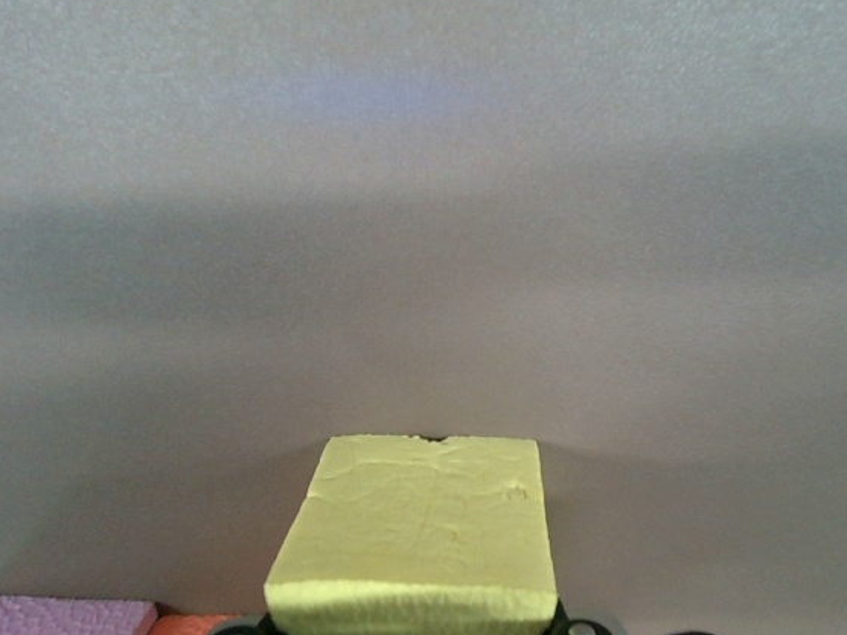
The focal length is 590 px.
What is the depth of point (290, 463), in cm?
17.5
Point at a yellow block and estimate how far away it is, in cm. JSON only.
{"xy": [410, 594], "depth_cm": 11.3}
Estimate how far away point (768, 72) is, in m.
0.132
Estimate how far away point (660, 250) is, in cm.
14.8
